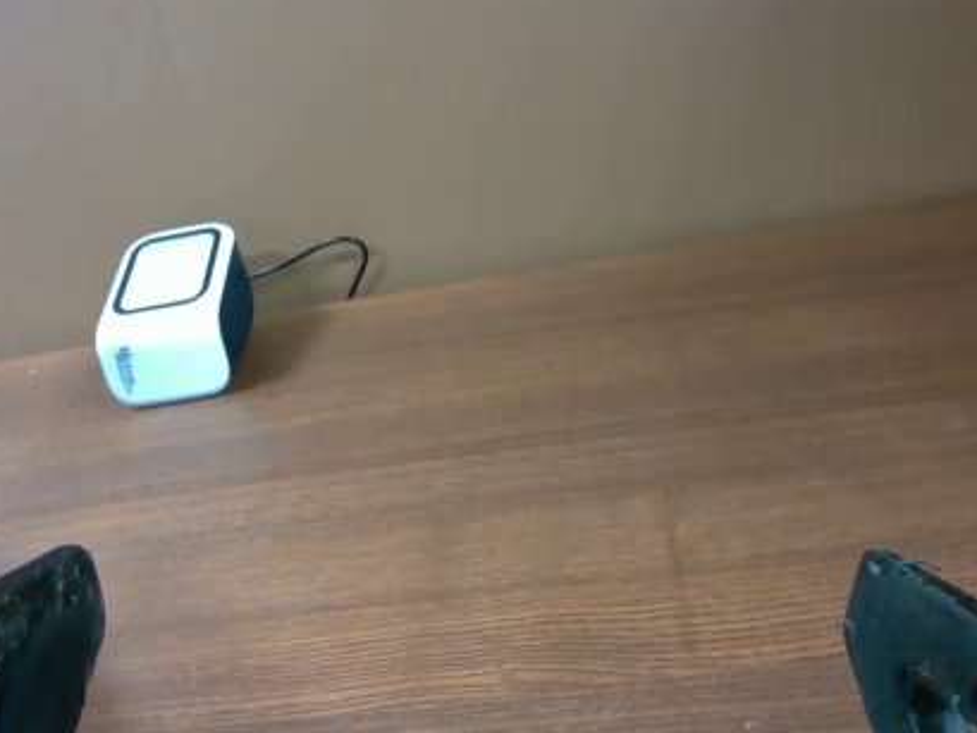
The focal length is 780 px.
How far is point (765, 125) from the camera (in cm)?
59.3
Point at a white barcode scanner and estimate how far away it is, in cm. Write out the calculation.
Pixel: (177, 318)
Endpoints: (95, 328), (251, 302)
Size in pixels = √((251 - 95)² + (328 - 302)²) = 158 px
True size ≈ 10.7 cm
Distance from the camera = focal length × true size / size in pixels = 780 × 10.7 / 158 = 52.8 cm
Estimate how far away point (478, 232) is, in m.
0.636
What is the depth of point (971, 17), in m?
0.556
